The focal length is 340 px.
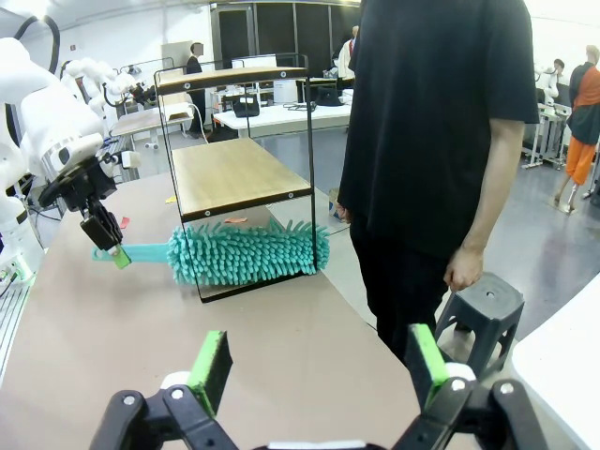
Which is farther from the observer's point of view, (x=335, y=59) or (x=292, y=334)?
(x=335, y=59)

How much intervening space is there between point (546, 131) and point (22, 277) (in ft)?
16.080

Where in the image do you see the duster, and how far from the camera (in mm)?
(248, 254), 558 mm

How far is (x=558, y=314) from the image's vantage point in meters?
0.437

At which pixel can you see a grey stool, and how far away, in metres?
[487,304], 1.054 metres

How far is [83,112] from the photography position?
0.481m

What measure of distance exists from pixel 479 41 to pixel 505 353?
119.5 cm

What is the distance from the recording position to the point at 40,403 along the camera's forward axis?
0.340m

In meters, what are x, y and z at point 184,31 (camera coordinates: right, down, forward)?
(-2.116, -3.727, 5.117)

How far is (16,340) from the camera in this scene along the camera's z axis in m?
0.438

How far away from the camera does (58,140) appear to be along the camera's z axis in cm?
42.2

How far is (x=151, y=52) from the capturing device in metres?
4.952

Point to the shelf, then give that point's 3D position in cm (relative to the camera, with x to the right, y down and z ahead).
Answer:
(235, 172), at (-11.8, -11.5, 60.3)

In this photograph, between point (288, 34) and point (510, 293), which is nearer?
point (510, 293)

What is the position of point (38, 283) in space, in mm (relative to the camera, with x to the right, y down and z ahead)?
(-585, 107, 590)

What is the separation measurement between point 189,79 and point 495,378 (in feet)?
4.674

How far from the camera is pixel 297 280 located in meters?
0.583

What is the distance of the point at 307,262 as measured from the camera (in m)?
0.590

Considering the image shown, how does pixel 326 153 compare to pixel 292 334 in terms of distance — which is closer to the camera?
pixel 292 334

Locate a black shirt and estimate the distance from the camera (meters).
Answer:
[431,123], 0.529 meters

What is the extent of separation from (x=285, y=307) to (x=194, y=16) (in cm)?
648.7
